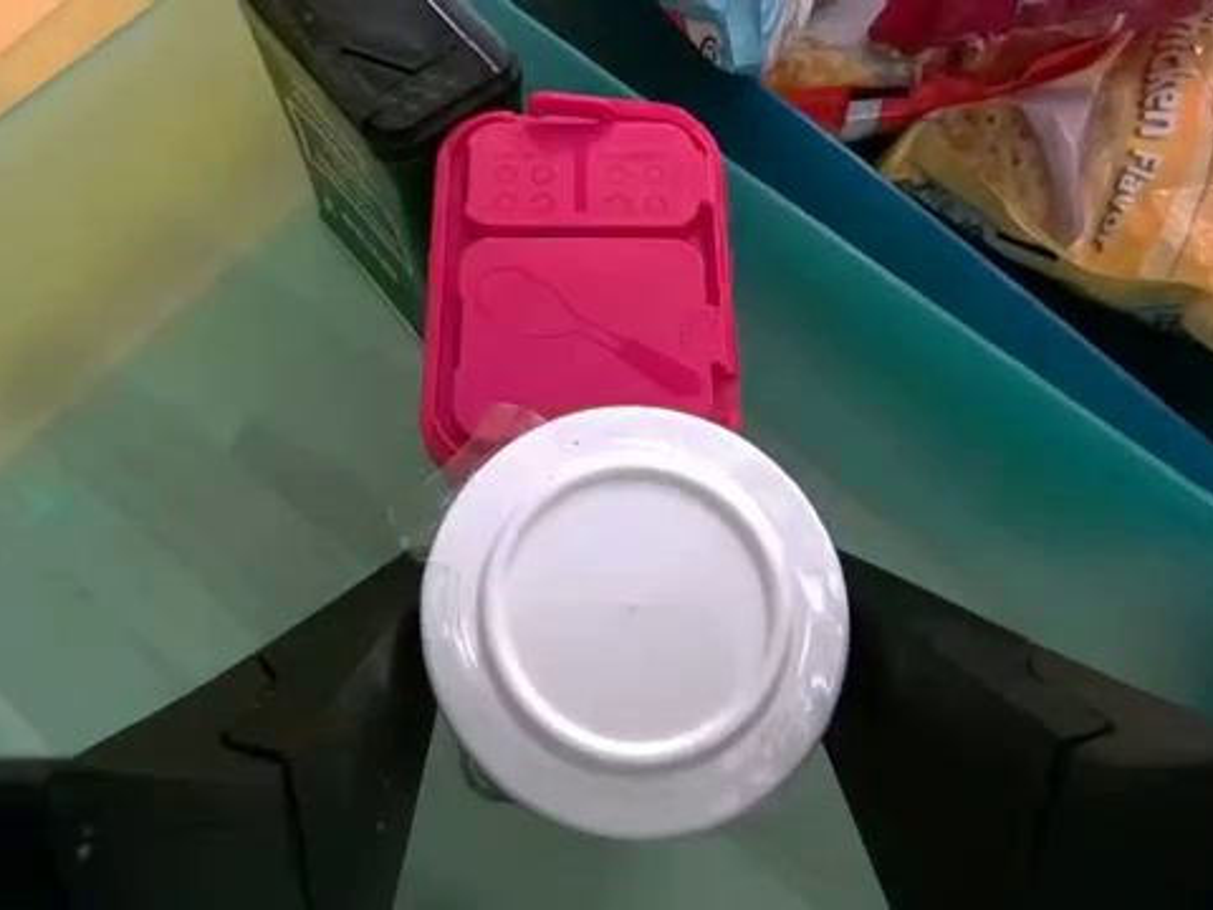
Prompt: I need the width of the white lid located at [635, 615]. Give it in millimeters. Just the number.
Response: 41

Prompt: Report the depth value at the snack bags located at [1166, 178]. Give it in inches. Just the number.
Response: 6.8

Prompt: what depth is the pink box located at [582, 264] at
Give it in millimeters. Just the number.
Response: 131

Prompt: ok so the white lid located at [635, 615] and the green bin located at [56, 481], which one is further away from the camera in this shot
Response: green bin

